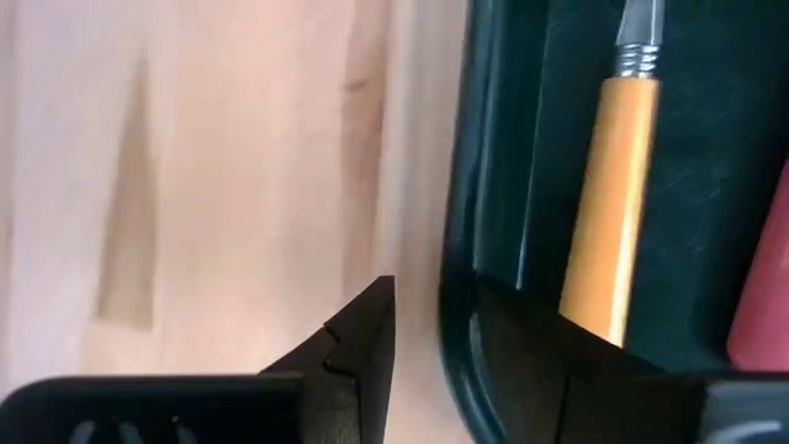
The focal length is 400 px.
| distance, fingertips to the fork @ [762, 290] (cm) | 8.1 |
